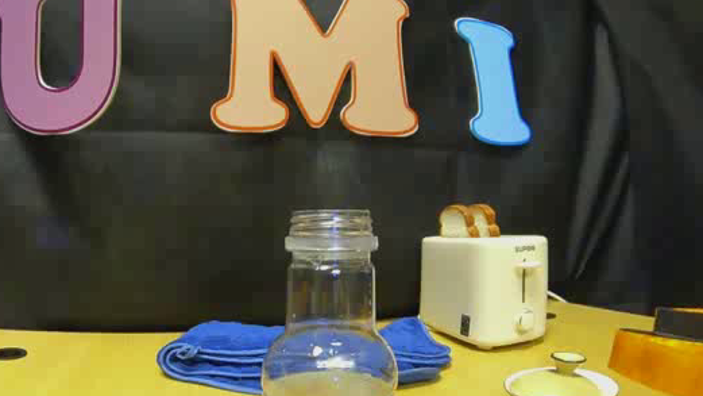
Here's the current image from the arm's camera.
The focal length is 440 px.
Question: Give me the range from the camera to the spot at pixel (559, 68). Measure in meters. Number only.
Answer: 0.819

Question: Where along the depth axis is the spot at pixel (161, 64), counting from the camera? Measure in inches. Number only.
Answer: 23.0

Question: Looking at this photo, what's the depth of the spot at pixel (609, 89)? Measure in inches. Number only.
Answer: 33.6

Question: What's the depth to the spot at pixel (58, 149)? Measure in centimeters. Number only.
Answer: 53.4

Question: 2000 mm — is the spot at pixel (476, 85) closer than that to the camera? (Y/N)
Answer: Y

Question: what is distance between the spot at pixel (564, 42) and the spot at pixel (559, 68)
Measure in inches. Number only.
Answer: 3.4

